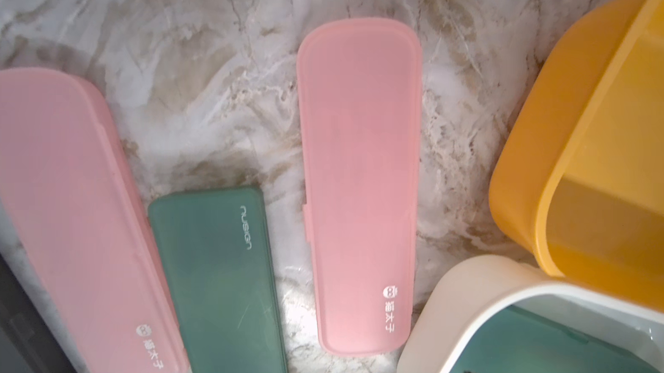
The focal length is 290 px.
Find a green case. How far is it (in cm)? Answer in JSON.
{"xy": [209, 227], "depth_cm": 17.9}
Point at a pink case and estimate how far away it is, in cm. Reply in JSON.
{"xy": [358, 57], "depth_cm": 16.4}
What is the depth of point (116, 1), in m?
0.16
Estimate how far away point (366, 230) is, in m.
0.19
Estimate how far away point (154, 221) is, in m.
0.18
